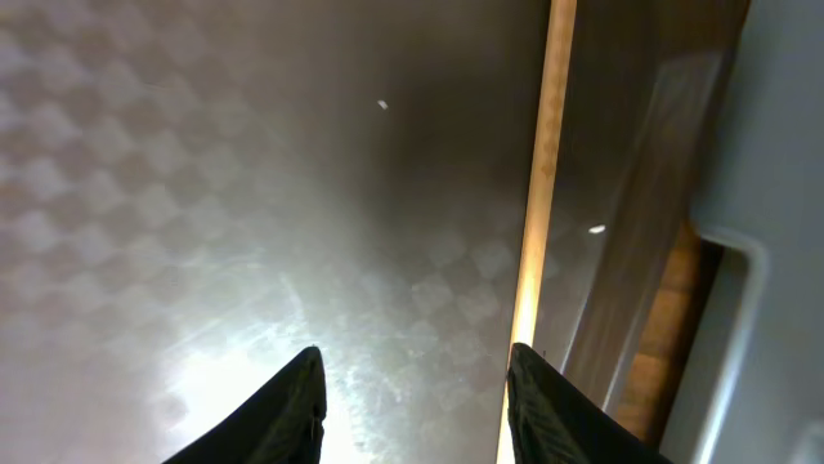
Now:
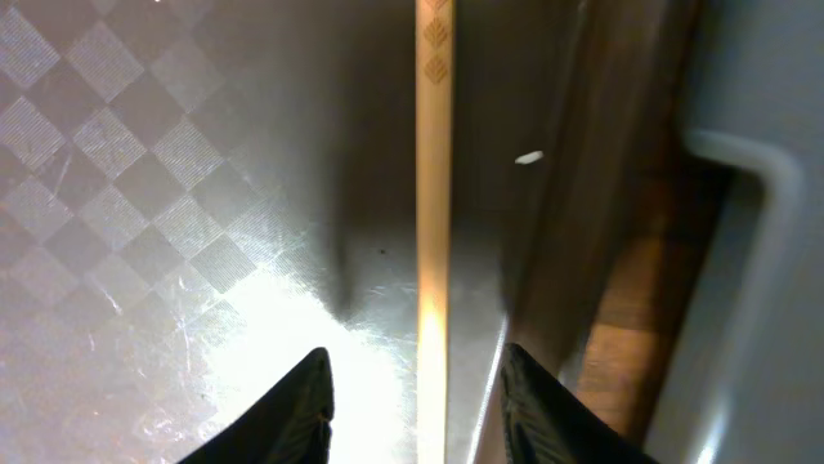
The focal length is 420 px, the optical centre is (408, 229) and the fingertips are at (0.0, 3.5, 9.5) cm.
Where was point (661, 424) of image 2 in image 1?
[672, 431]
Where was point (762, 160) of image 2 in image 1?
[746, 245]
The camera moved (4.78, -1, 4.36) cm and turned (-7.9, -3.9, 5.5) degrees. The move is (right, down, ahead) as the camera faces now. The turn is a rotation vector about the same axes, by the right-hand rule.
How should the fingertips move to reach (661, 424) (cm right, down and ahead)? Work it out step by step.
Match in image 1: (672, 431)
Lens distortion: small
With the camera's turn undone = (672, 431) rotated by (7.9, 3.9, -5.5) degrees = (714, 345)
Parallax in y = 345 - 424 = -79 px
Pixels from centre = 345 - 229 = 116 px
Depth = (focal length * move down - pixels from centre * move ahead) / parallax = (420 * (-1) - 116 * 4.36) / (-79) = (-420 - 505.76) / (-79) = -925.76 / (-79) = 11.7 cm
Right of the camera ~ 7.2 cm
Down from the camera ~ 5.5 cm
Offset = (right, down, depth) - fingertips = (7.2, 5.5, 11.7) - (0.0, 3.5, 9.5) = (7.2, 2.0, 2.2) cm
If I closed now, would that point be between the fingertips? no
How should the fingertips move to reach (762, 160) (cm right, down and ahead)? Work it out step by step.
Match in image 1: (746, 245)
Lens distortion: small, but the parallax is too slight for a reliable depth
Depth by eye ~ 7.5 cm
Right of the camera ~ 6.5 cm
Down from the camera ~ -1.3 cm
Offset = (right, down, depth) - fingertips = (6.5, -1.3, 7.5) - (0.0, 3.5, 9.5) = (6.5, -4.8, -2.0) cm
If I closed now, would that point be between the fingertips? no
